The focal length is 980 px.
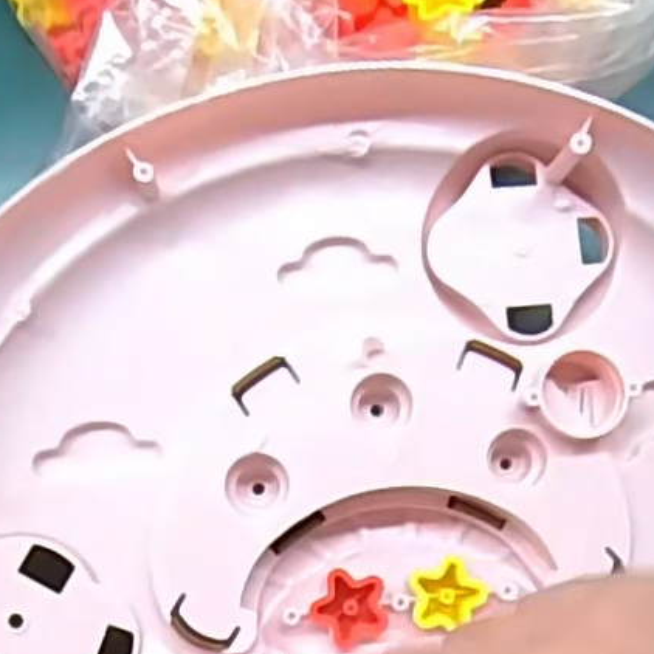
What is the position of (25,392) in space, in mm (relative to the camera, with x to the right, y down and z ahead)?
(-100, 22, 328)

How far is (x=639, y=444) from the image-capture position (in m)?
0.343

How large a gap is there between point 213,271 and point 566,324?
0.411 feet

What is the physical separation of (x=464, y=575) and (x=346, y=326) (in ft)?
0.316

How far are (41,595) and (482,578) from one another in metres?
0.149

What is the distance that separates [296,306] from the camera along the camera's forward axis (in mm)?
343

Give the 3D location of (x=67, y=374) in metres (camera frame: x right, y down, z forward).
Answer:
(-0.087, 0.016, 0.331)

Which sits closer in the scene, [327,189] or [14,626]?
[14,626]

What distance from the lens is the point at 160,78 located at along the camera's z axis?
330 millimetres

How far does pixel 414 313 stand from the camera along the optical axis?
0.342m

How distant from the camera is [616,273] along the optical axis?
1.149ft

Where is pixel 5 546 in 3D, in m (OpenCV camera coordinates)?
(-0.105, 0.071, 0.316)

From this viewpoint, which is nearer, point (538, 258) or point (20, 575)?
point (20, 575)

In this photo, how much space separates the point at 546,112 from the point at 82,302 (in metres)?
0.168

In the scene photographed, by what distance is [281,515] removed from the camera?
1.061 feet

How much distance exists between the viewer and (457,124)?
342 millimetres

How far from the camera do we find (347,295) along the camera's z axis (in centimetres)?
34.4

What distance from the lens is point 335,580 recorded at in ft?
1.083

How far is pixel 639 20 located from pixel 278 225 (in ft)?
0.483

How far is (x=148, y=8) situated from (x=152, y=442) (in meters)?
0.137
